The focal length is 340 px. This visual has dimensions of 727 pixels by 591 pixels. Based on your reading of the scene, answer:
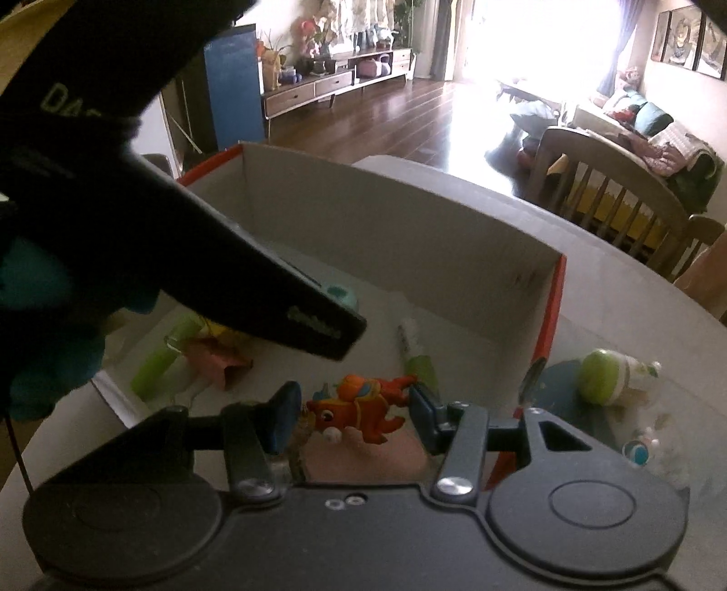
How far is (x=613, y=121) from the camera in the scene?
1.59 m

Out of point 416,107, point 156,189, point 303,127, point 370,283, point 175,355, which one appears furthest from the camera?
point 416,107

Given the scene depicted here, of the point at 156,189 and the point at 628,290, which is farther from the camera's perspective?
the point at 628,290

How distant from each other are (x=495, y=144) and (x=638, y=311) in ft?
8.45

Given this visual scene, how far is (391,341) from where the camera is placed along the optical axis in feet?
0.87

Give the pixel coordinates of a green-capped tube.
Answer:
(416, 355)

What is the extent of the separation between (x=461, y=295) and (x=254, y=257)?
20.3cm

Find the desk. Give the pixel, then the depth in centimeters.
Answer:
(614, 291), 31.4 centimeters

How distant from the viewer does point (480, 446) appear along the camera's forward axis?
0.07m

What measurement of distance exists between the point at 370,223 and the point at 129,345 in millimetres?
231

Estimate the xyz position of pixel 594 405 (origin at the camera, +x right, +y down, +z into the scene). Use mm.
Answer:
(205, 81, 230)

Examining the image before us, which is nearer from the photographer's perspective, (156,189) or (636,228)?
(156,189)

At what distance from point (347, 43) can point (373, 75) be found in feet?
1.51

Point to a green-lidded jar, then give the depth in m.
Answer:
(611, 375), 0.203 m

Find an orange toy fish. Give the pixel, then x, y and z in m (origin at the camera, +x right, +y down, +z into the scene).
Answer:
(359,409), at (0.001, 0.040, 0.133)

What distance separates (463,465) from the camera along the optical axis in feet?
0.21

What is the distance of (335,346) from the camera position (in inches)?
4.62

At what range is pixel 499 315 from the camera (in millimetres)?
240

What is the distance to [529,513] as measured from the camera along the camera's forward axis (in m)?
0.05

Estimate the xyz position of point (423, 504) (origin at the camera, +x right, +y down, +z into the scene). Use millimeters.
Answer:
(12, 35, 53)

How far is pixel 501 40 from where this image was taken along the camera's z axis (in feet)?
9.71

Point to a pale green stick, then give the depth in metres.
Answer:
[157, 364], 0.220 metres
